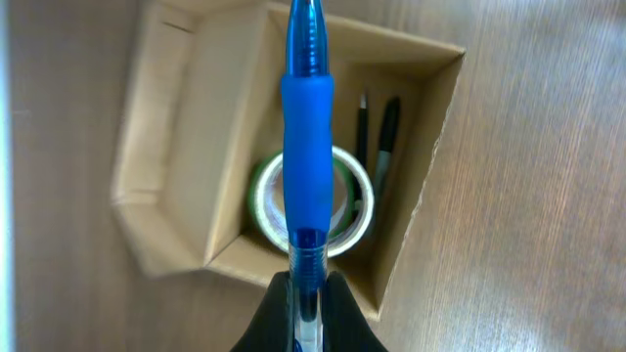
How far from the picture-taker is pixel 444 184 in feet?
0.997

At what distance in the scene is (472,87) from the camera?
290 millimetres

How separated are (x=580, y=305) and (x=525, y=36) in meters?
0.261

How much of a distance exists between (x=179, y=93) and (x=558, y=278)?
415 mm

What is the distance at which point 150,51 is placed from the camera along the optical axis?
31.5cm

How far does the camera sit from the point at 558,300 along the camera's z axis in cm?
30.7

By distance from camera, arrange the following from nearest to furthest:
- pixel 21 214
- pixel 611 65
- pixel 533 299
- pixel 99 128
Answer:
1. pixel 611 65
2. pixel 533 299
3. pixel 99 128
4. pixel 21 214

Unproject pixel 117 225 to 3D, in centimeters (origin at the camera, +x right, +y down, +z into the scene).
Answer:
(-21.5, 5.3, 34.5)

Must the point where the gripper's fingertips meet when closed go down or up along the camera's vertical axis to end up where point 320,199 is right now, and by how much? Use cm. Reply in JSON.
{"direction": "up", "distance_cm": 2.8}

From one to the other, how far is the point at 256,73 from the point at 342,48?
3.34 inches

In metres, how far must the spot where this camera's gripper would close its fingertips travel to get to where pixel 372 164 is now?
0.222

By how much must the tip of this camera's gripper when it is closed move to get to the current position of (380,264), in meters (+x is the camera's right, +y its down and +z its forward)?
(0.056, 0.040, 0.173)

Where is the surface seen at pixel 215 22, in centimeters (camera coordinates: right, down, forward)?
(-9.5, -14.8, 30.4)

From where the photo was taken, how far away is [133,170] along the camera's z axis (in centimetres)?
32.9

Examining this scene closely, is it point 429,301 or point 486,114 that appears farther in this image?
point 429,301

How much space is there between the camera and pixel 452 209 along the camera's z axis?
12.06 inches

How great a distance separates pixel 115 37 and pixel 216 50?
10.7 cm

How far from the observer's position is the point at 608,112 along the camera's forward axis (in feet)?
0.923

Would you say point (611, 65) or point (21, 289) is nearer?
point (611, 65)

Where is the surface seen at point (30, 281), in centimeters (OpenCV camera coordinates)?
(-33.0, 12.2, 36.6)

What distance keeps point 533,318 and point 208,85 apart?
0.395 metres

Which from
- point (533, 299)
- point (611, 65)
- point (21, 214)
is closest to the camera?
point (611, 65)

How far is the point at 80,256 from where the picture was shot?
0.355 metres

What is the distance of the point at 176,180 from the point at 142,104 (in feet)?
0.278

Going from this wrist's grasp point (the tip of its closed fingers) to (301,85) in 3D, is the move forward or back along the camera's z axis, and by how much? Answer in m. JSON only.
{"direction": "back", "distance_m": 0.025}

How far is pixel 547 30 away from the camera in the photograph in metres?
0.277

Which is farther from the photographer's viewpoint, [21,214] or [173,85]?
[21,214]
